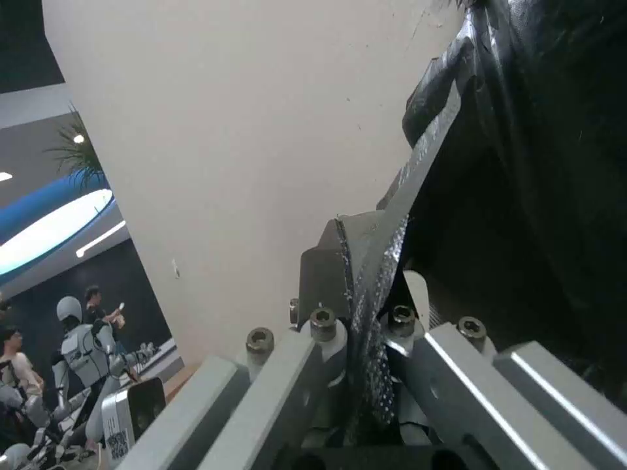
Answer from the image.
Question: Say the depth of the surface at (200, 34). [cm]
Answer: It's 78.7 cm away.

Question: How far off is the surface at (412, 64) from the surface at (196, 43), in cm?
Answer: Roughly 59.1 cm.

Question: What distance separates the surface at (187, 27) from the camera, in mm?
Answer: I'd estimate 815 mm.

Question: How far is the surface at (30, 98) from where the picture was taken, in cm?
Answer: It's roughly 327.8 cm from the lens.

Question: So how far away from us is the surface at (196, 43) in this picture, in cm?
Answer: Roughly 81.0 cm from the viewpoint.

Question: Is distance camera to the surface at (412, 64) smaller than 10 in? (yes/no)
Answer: No

